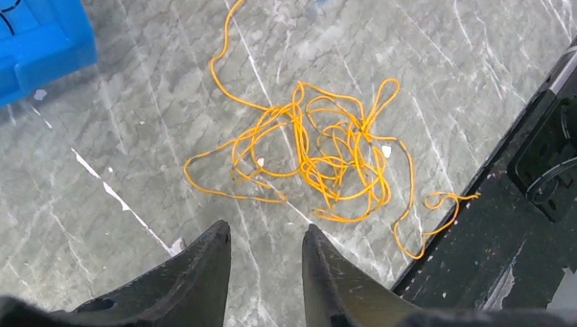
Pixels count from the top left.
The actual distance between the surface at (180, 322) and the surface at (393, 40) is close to 334 mm.
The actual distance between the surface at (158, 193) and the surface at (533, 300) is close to 315 mm.
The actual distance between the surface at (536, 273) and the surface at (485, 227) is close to 62 mm.
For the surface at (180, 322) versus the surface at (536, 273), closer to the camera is the surface at (180, 322).
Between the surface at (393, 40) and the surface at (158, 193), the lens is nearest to the surface at (158, 193).
